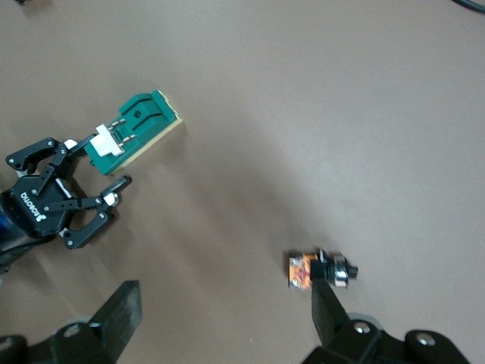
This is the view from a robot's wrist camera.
Q: How much do the fingers need to go left or right to get in line with the small push button at column 302, row 272 (inches)?
A: 3.1 inches right.
Q: alignment move for the switch at column 132, row 131 (inches)?
A: 4.8 inches left; 3.9 inches up.
Q: Along the line the hand is pointing, how far ahead of the fingertips does the switch at column 132, row 131 lie (inches)?
A: 7.9 inches.
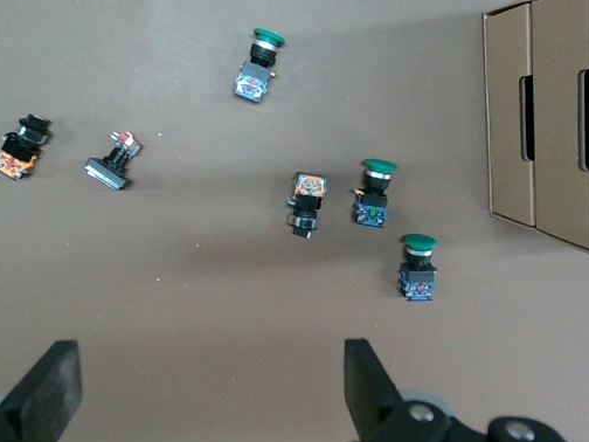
Q: How much do the fingers need to go left or right to get in line with the box at column 553, row 111 (inches)?
A: 12.4 inches right.
Q: Along the line the hand is pointing, how far ahead of the fingertips does the box at column 553, row 111 lie (inches)?
A: 10.9 inches.
